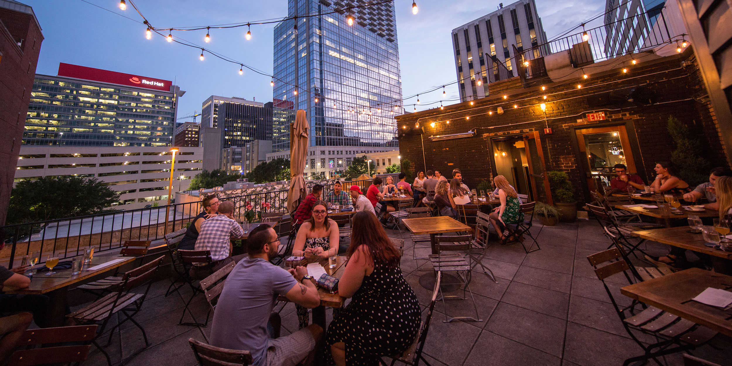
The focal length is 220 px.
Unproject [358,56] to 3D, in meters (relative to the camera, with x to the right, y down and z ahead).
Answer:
(-2.28, -38.54, 67.94)

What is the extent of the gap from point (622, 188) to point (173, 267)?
11.4 meters

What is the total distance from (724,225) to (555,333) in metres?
2.22

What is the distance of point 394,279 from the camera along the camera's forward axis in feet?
6.12

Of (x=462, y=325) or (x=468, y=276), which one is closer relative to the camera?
(x=462, y=325)

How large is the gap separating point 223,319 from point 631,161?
10775 millimetres

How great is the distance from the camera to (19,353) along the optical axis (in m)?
1.42

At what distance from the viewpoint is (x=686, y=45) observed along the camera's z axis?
6055mm

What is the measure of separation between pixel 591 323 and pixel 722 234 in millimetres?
1633

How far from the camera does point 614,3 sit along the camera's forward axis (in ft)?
63.9

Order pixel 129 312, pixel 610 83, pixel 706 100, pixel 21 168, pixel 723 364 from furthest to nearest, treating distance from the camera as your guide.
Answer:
pixel 21 168 → pixel 610 83 → pixel 706 100 → pixel 129 312 → pixel 723 364

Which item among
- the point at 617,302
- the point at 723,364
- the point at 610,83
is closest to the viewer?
the point at 723,364

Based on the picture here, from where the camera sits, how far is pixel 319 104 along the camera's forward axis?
61938mm

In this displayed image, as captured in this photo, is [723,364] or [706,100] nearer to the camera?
[723,364]

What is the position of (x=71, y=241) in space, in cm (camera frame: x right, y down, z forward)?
(-1456, 290, 1098)

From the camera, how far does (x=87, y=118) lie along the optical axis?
73750 mm

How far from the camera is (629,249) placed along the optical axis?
4215 millimetres

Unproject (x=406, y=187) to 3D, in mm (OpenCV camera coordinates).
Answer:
(1587, 166, 8695)

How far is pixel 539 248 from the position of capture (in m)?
4.78

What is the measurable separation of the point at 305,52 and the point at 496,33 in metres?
46.5

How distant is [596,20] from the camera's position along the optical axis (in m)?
6.39

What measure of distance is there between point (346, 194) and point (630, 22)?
58.4 ft
